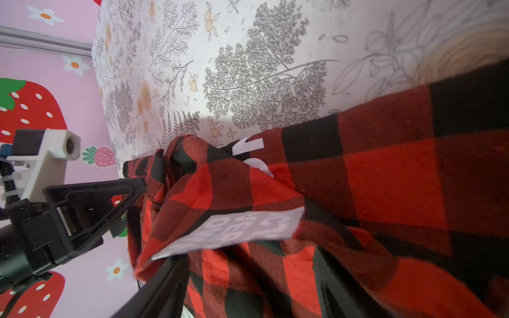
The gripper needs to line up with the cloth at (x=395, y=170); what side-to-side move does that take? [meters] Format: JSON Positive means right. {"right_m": 0.069}
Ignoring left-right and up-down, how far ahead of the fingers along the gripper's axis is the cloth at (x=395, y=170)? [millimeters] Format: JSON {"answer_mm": 10}
